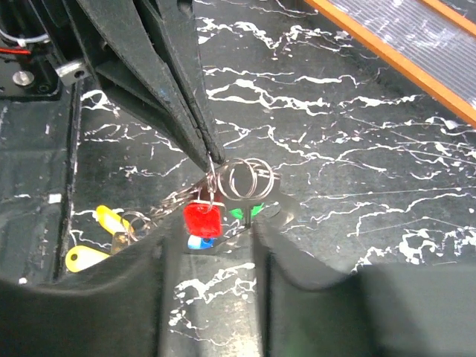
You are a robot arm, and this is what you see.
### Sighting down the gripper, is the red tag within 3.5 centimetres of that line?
Yes

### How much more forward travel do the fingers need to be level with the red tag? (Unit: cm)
Around 1.8 centimetres

